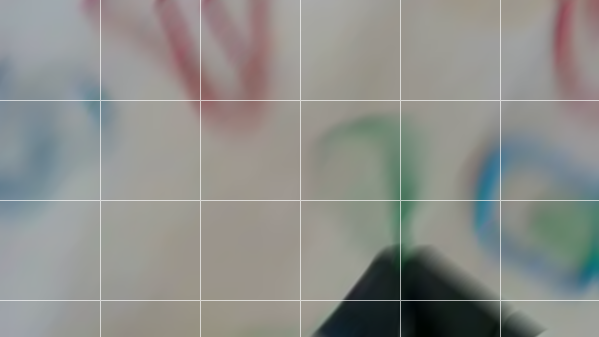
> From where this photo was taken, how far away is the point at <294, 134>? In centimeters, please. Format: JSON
{"result_cm": 20.2}
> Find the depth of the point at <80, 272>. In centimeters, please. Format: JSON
{"result_cm": 22.9}
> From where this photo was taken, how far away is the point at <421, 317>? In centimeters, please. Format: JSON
{"result_cm": 8.2}
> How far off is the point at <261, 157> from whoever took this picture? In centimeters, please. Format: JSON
{"result_cm": 20.6}
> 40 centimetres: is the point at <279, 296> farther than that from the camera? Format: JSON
{"result": false}
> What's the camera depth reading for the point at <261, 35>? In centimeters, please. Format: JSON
{"result_cm": 19.5}
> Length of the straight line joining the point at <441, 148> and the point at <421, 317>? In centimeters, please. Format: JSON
{"result_cm": 12.3}
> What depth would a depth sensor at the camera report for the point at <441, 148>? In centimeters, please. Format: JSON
{"result_cm": 19.5}
